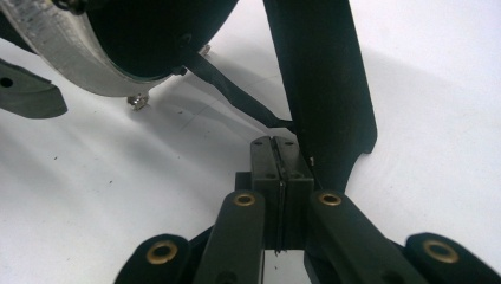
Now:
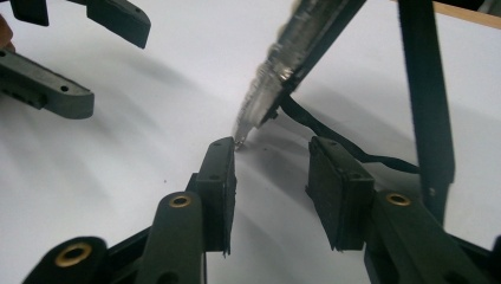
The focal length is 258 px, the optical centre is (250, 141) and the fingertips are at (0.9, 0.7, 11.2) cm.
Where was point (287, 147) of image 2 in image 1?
[203, 111]
